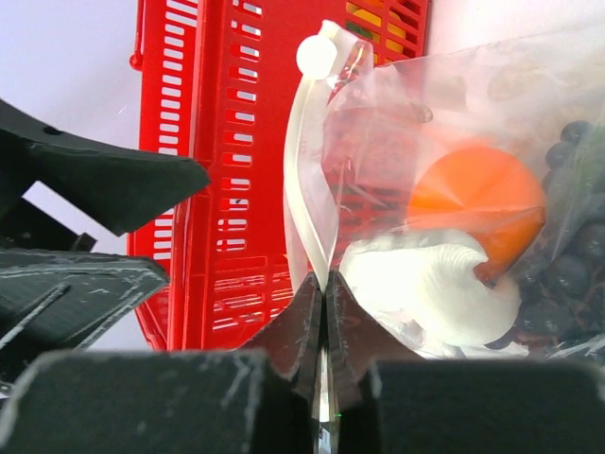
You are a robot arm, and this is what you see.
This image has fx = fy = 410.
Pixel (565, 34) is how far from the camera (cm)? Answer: About 29.2 centimetres from the camera.
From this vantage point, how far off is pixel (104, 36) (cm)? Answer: Depth: 71.5 centimetres.
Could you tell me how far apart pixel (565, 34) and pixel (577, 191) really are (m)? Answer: Best guess: 0.137 metres.
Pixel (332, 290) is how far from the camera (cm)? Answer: About 12.0 centimetres.
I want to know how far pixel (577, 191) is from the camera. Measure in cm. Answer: That's 23.4 centimetres.
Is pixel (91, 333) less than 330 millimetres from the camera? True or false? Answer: true
